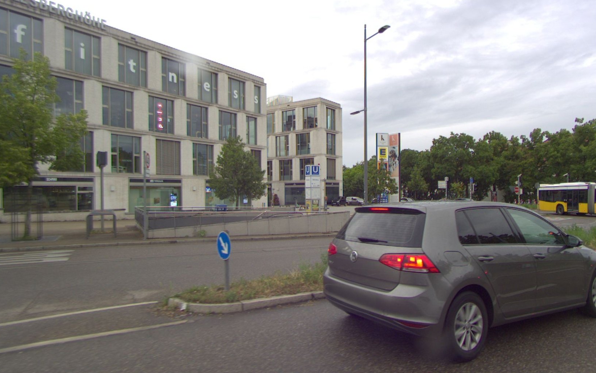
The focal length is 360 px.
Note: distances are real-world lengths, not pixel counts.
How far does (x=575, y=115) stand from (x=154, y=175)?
238ft

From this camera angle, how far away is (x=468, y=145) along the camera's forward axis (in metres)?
68.3

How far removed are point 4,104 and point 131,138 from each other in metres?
20.6

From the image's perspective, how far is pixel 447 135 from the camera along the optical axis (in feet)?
231

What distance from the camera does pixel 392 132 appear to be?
4763cm

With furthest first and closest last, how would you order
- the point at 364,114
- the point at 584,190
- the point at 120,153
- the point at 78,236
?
the point at 120,153, the point at 584,190, the point at 364,114, the point at 78,236

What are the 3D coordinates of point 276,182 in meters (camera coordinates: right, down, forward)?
(-3.65, -0.62, 61.09)

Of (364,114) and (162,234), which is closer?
(162,234)

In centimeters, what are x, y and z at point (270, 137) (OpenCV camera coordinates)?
(-466, -803, 6164)

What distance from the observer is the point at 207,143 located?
1585 inches

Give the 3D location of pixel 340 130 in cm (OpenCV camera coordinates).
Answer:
(720, -922, 6104)

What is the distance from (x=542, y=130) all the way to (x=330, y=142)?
124 feet

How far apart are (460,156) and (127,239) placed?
6653 centimetres

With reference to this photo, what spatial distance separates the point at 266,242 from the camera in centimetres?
1303

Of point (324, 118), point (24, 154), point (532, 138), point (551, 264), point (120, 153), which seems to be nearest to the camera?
point (551, 264)

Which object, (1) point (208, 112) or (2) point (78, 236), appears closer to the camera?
(2) point (78, 236)

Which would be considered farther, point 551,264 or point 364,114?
point 364,114

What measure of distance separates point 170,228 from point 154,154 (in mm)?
23332

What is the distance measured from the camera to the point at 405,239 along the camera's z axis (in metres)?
3.12

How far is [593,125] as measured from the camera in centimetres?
6243

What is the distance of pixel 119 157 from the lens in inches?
1293

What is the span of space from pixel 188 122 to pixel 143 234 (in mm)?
26556

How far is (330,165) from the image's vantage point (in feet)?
195
